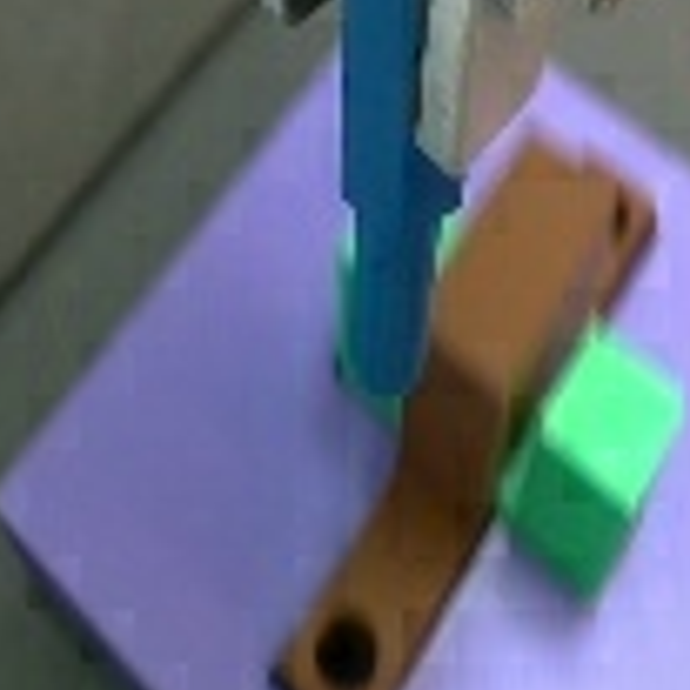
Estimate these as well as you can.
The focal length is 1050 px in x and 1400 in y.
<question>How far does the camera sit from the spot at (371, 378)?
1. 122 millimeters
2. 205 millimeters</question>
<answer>2</answer>
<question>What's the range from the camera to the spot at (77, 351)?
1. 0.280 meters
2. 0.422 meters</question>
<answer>2</answer>
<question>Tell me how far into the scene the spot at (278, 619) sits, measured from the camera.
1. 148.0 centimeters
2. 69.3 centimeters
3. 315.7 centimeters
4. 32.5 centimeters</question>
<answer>4</answer>
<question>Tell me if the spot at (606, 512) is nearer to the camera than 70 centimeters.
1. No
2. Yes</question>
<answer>2</answer>
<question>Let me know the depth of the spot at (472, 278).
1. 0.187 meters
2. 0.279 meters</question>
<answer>2</answer>
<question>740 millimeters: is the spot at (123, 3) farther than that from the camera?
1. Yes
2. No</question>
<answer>2</answer>
